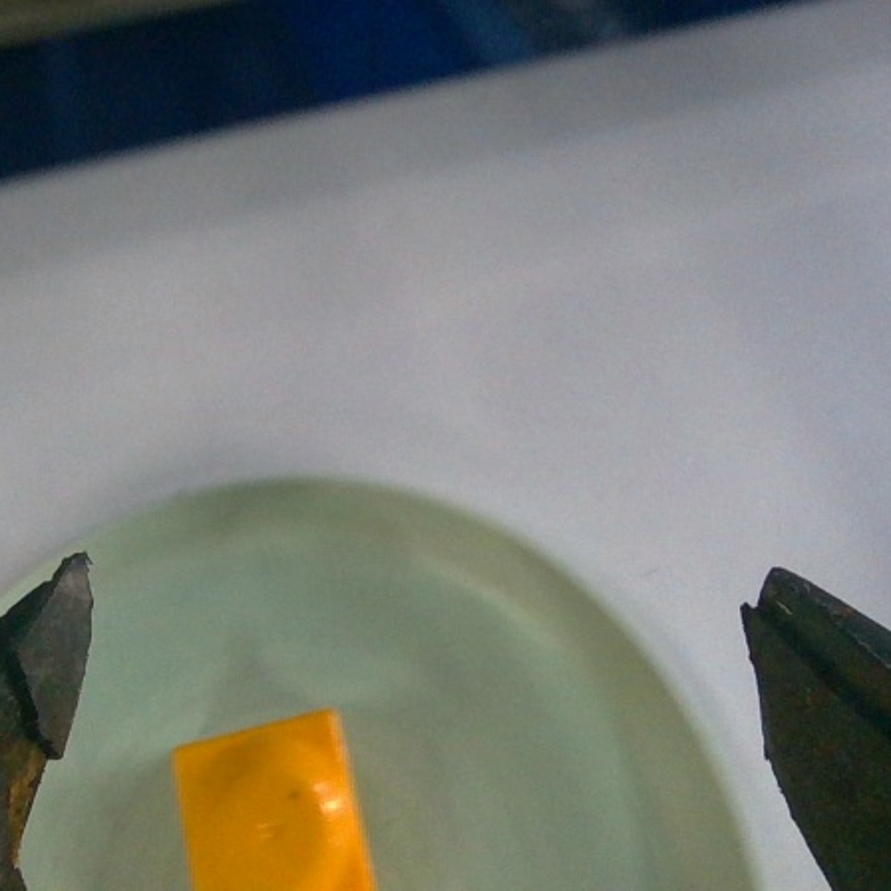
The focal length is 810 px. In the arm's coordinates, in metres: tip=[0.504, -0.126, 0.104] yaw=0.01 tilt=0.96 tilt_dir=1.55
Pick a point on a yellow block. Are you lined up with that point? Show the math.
Yellow block: at (269, 806)
Going straight down, the gripper lands at: (372, 692)
Error right in the image ≈ -0.020 m
Error up in the image ≈ -0.023 m
Image right, in the arm's axes = (cos(yaw), sin(yaw)) = (cos(0.01), sin(0.01)) = (1.000, 0.010)
Image up, in the arm's axes = (-sin(yaw), cos(yaw)) = (-0.010, 1.000)
Move = error right × image right + error up × image up = -0.020 × (1.000, 0.010) + (-0.023) × (-0.010, 1.000) = (-0.020, -0.023) m
Target = tip + move = (0.504, -0.126) + (-0.020, -0.023) = (0.484, -0.149) m
Distance to move = √((-0.020)² + (-0.023)²) = 0.030 m
Lined up (within 0.02 m)? 0.030 ≥ 0.02, so no
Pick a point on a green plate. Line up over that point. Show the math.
Green plate: at (526, 752)
Going straight down, the gripper lands at: (372, 692)
Error right in the image ≈ 0.034 m
Error up in the image ≈ -0.014 m
Image right, in the arm's axes = (cos(yaw), sin(yaw)) = (cos(0.01), sin(0.01)) = (1.000, 0.010)
Image up, in the arm's axes = (-sin(yaw), cos(yaw)) = (-0.010, 1.000)
Move = error right × image right + error up × image up = 0.034 × (1.000, 0.010) + (-0.014) × (-0.010, 1.000) = (0.034, -0.014) m
Target = tip + move = (0.504, -0.126) + (0.034, -0.014) = (0.538, -0.140) m
Distance to move = √(0.034² + (-0.014)²) = 0.037 m
Already lined up (within 0.02 m)? 0.037 ≥ 0.02, so no
